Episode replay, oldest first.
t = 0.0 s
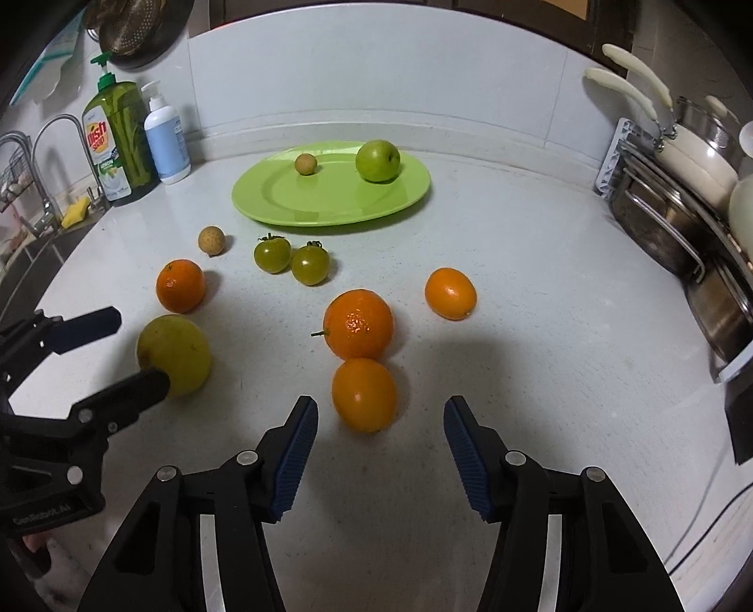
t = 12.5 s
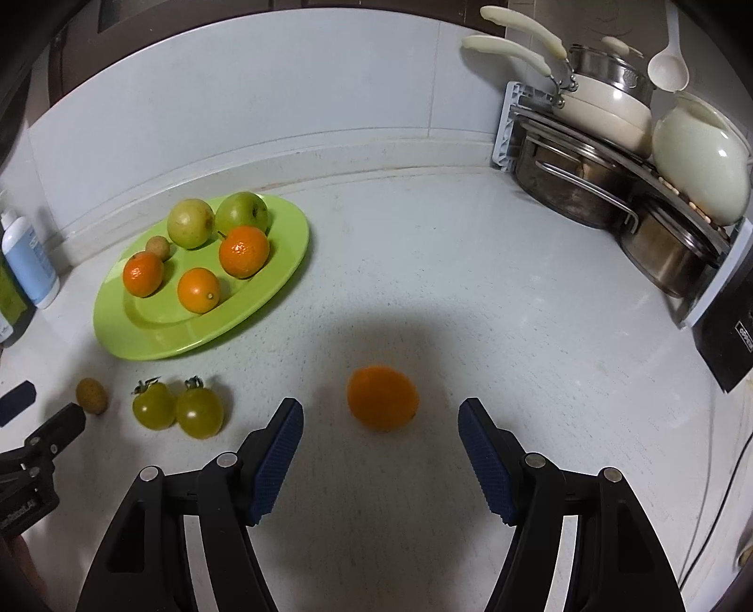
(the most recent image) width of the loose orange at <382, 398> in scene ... 3.6 cm.
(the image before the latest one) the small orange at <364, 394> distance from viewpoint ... 13.1 cm.
